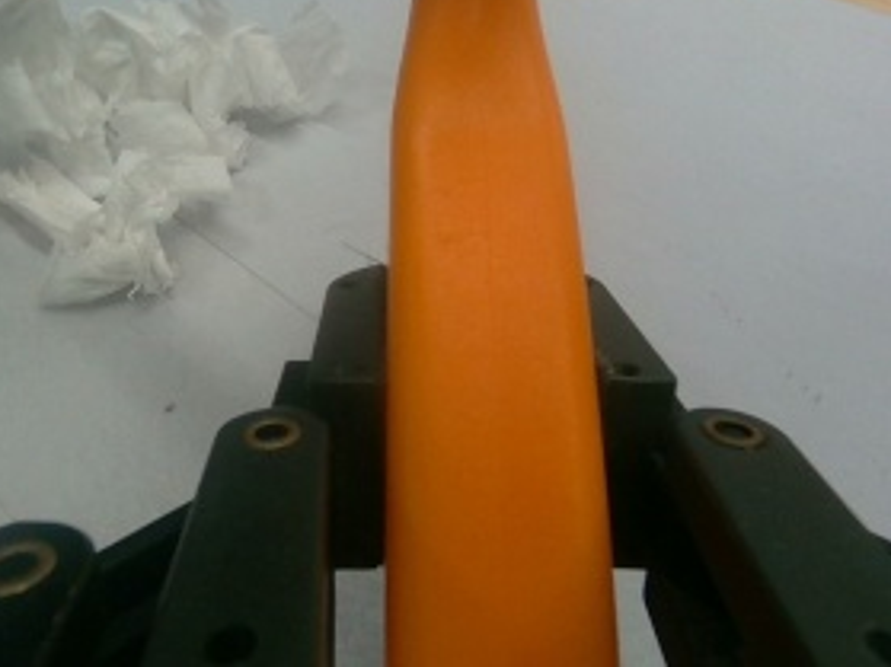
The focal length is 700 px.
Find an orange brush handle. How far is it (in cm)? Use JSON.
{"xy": [496, 470], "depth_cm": 7.0}
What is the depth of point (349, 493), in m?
0.078
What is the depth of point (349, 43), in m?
0.308
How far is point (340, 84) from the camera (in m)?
0.287
